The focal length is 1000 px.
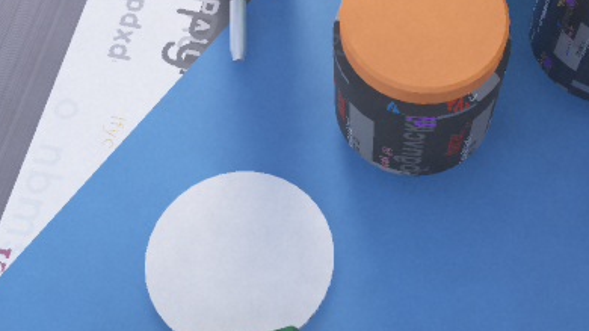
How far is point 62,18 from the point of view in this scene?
50.33 inches

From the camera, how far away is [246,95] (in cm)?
55.3

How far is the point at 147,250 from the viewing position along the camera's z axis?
0.519 m

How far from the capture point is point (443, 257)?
20.18 inches

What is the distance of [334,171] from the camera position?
534mm

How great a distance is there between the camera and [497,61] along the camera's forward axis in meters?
0.448
